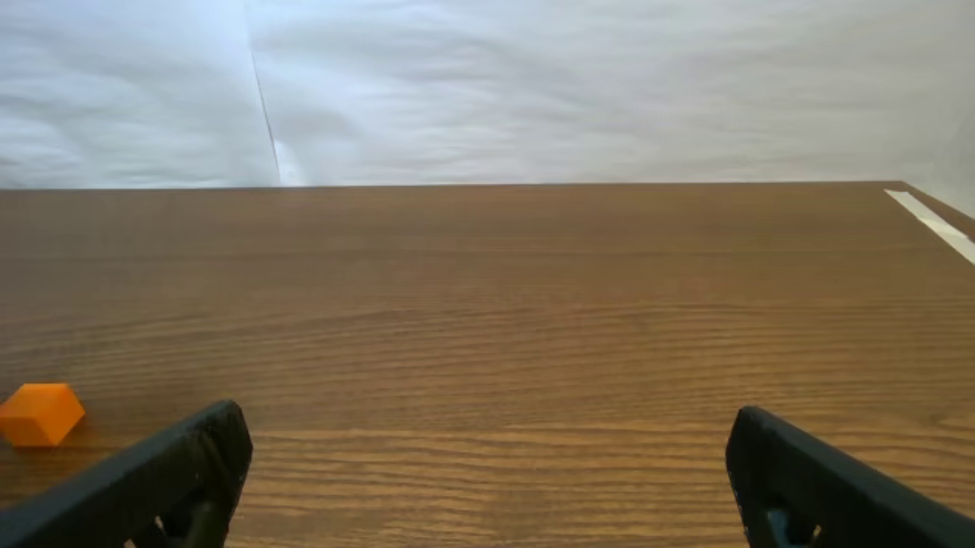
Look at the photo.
How far forward until the jaws are level with the orange cube? Answer in a sentence.
I'd say 142 mm.
In this picture, the orange cube is left of the gripper or right? Tell me briefly.
Left.
